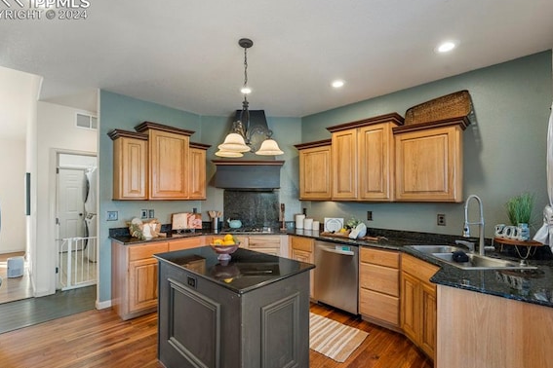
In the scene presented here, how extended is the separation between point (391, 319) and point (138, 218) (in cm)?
342

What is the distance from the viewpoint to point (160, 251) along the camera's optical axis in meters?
3.35

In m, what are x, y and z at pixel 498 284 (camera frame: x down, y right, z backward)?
(0.60, 1.31, -1.53)

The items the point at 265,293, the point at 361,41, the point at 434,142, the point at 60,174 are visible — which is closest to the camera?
the point at 265,293

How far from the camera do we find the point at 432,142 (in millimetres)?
2844

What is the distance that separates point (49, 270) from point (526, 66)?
6331 millimetres

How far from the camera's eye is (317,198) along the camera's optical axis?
3.95 m

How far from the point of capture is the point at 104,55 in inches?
104

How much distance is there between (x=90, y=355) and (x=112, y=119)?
109 inches

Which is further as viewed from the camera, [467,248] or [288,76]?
[288,76]

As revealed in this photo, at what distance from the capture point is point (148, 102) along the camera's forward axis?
3.98m

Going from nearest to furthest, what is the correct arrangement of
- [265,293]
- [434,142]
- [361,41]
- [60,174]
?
[265,293]
[361,41]
[434,142]
[60,174]

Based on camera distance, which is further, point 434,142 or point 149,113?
point 149,113

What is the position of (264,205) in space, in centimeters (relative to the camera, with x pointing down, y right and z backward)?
(38, -19, -447)

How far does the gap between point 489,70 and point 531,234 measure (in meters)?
1.68

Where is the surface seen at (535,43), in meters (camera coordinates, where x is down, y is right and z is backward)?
(-1.23, 2.28, -2.35)

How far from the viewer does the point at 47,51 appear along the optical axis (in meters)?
2.59

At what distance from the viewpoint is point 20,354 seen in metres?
2.40

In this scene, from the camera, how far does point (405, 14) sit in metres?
2.00

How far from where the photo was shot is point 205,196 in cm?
427

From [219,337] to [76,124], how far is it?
4315mm

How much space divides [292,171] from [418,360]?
3.02m

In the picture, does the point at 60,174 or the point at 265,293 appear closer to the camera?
the point at 265,293
